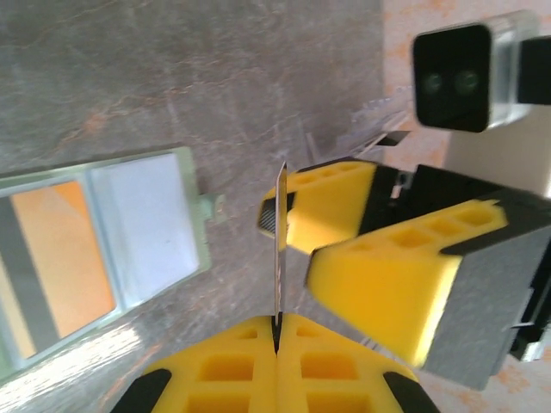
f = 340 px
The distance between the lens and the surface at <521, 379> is 61.3 centimeters.
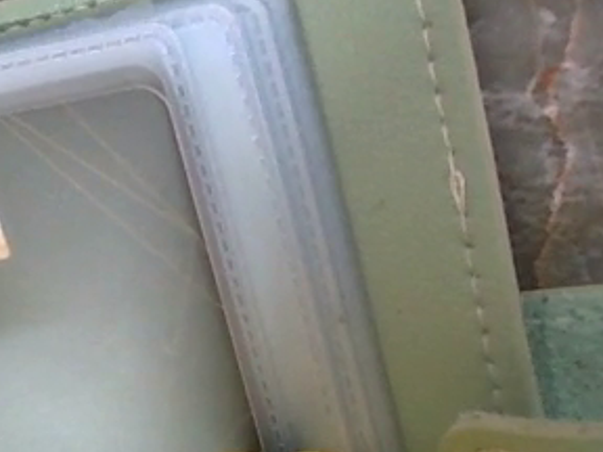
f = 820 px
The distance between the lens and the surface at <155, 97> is 8.2 centimeters.
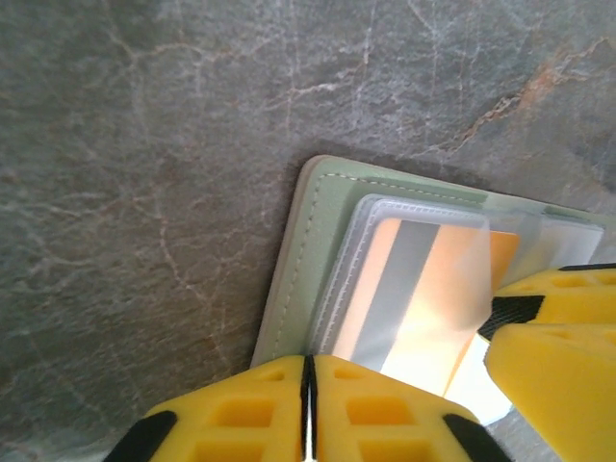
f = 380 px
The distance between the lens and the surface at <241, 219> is 7.4 centimeters.
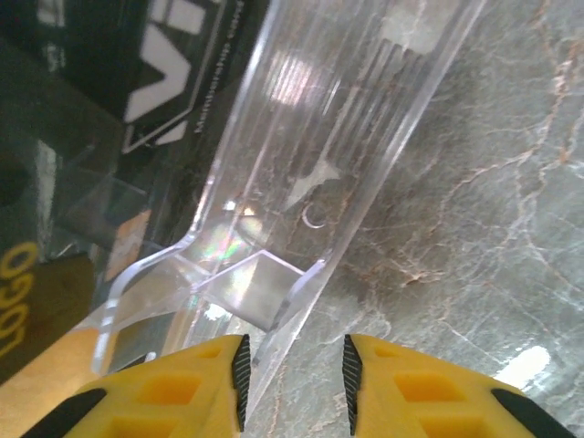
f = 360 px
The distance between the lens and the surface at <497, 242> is 8.9 centimeters.
